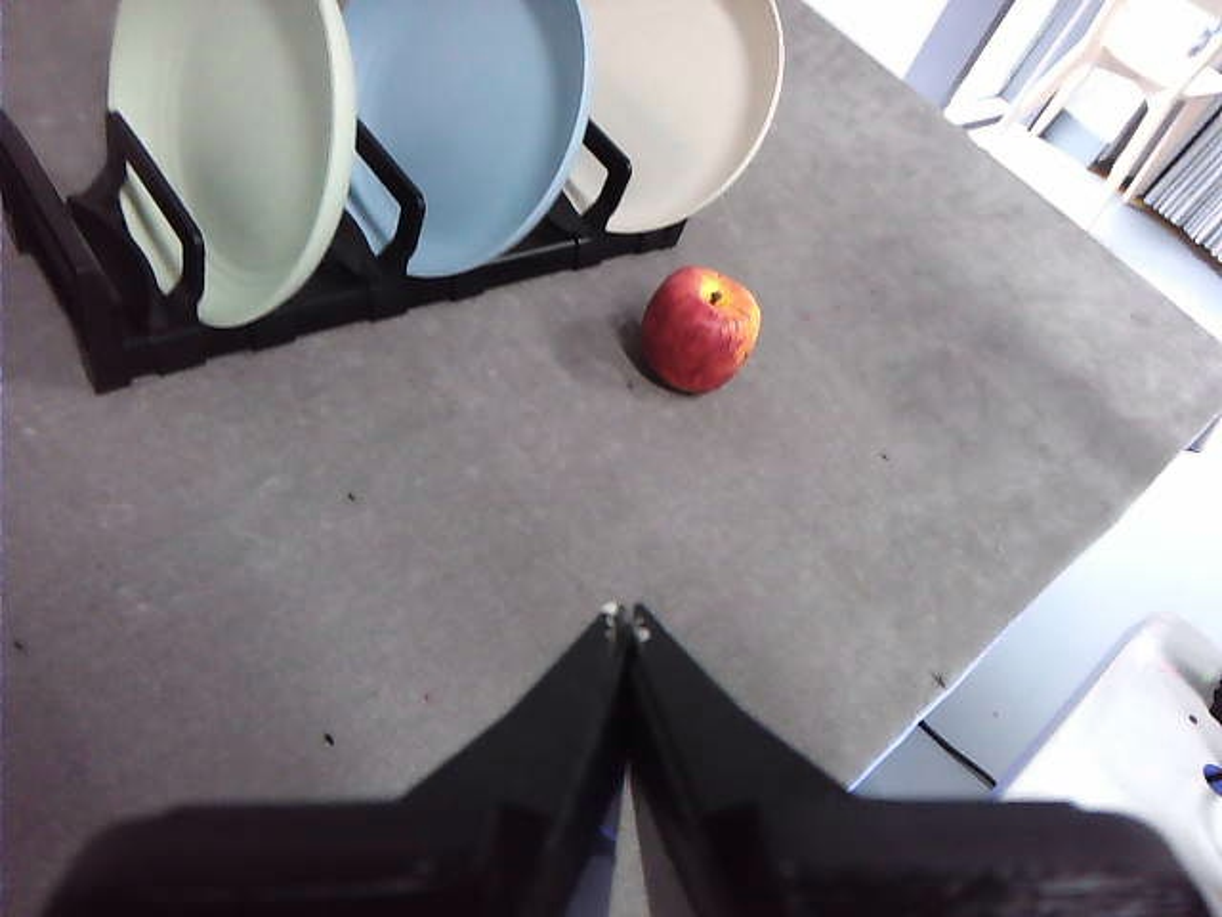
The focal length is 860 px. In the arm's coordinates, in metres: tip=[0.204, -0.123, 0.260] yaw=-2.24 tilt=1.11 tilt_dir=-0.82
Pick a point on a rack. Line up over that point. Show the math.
Rack: pixel (134, 329)
Spot straight below the gripper: below the image
Offset right in the image ≈ -0.185 m
Offset up in the image ≈ 0.268 m
Image right, in the arm's axes = (cos(yaw), sin(yaw)) = (cos(-2.24), sin(-2.24)) = (-0.620, -0.784)
Image up, in the arm's axes = (-sin(yaw), cos(yaw)) = (0.784, -0.620)
Move = offset right * image right + offset up * image up = -0.185 * (-0.620, -0.784) + 0.268 * (0.784, -0.620) = (0.325, -0.021) m
New position = tip + move = (0.204, -0.123) + (0.325, -0.021) = (0.529, -0.144) m
Length of the move = sqrt(0.325^2 + (-0.021)^2) = 0.326 m
Lined up before the move (within 0.02 m)? 0.326 >= 0.02, so no
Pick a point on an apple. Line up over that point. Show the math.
Apple: pixel (701, 316)
Spot straight below the gripper: below the image
Offset right in the image ≈ 0.104 m
Offset up in the image ≈ 0.337 m
Image right, in the arm's axes = (cos(yaw), sin(yaw)) = (cos(-2.24), sin(-2.24)) = (-0.620, -0.784)
Image up, in the arm's axes = (-sin(yaw), cos(yaw)) = (0.784, -0.620)
Move = offset right * image right + offset up * image up = 0.104 * (-0.620, -0.784) + 0.337 * (0.784, -0.620) = (0.200, -0.290) m
New position = tip + move = (0.204, -0.123) + (0.200, -0.290) = (0.404, -0.413) m
Length of the move = sqrt(0.200^2 + (-0.290)^2) = 0.352 m
Lined up before the move (within 0.02 m)? 0.352 >= 0.02, so no
